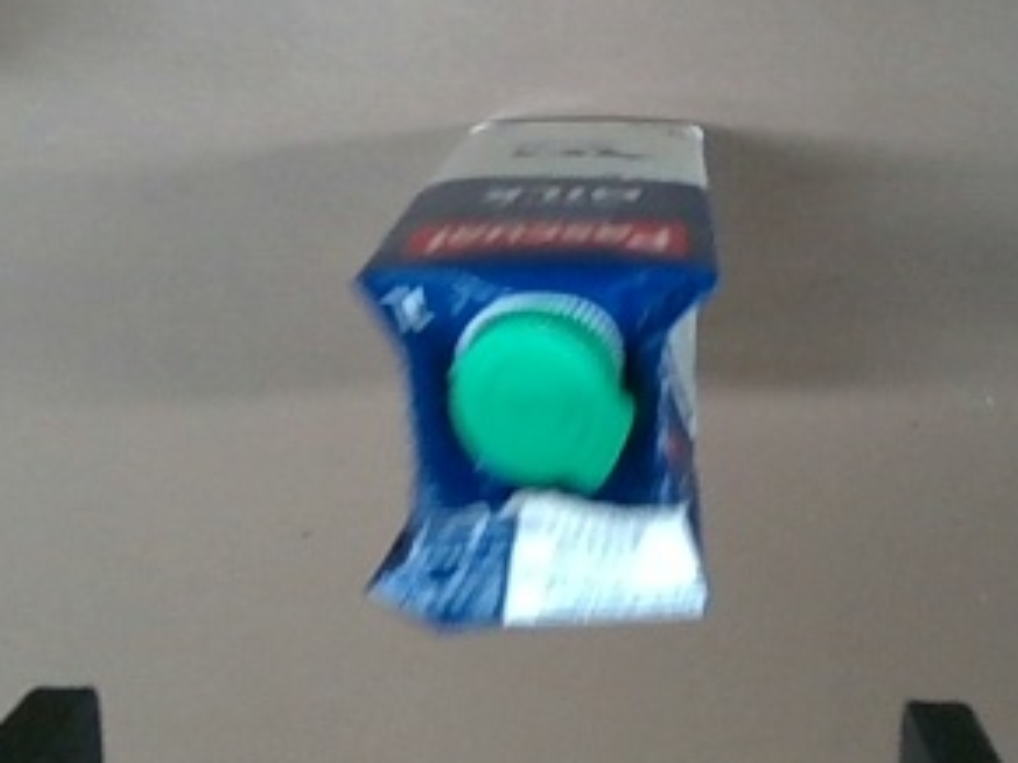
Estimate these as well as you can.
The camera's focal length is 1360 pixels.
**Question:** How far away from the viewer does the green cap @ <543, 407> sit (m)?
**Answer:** The green cap @ <543, 407> sits about 0.254 meters away.

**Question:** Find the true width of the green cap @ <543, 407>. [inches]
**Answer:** Best guess: 1.3 inches.

